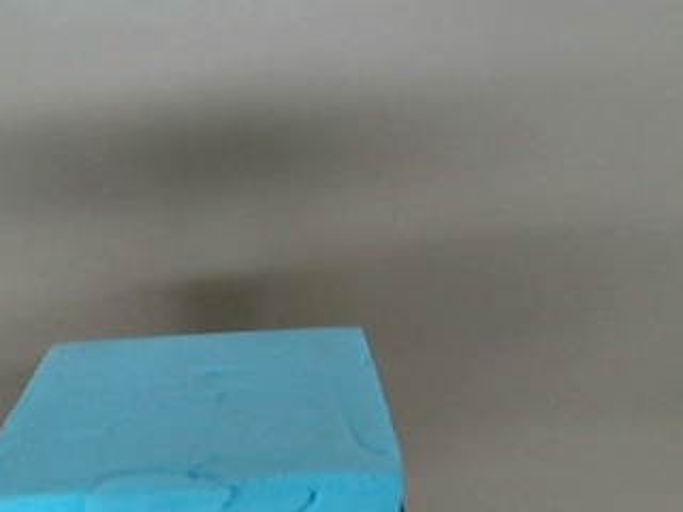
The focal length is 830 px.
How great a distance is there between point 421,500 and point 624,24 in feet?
0.527

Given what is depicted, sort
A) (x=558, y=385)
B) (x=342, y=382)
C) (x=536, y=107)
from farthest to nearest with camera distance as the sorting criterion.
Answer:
(x=558, y=385) > (x=536, y=107) > (x=342, y=382)

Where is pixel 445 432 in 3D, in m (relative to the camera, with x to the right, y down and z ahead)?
(0.033, 0.056, 0.272)

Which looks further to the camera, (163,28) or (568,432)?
(568,432)

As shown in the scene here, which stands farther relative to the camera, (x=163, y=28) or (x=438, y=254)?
(x=438, y=254)

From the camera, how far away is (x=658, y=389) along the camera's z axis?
0.916 ft

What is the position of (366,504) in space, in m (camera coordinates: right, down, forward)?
(0.003, 0.034, 0.116)

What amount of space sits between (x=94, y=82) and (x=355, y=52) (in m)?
0.074

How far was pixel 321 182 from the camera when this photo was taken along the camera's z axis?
24.2cm

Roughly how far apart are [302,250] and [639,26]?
11.7 cm

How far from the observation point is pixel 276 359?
151 millimetres

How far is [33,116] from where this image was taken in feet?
0.735

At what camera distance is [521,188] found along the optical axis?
252 mm

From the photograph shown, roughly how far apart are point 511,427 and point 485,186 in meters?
0.081

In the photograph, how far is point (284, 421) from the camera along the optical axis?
0.422 ft

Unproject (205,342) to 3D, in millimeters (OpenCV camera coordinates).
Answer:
(-26, 17, 159)

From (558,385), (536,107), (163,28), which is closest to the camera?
(163,28)

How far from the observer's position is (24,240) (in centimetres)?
23.4

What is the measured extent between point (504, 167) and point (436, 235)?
28 mm

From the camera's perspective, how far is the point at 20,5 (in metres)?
0.215

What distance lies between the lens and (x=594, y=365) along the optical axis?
0.273m

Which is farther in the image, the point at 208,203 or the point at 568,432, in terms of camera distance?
the point at 568,432

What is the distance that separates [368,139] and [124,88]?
7.1cm
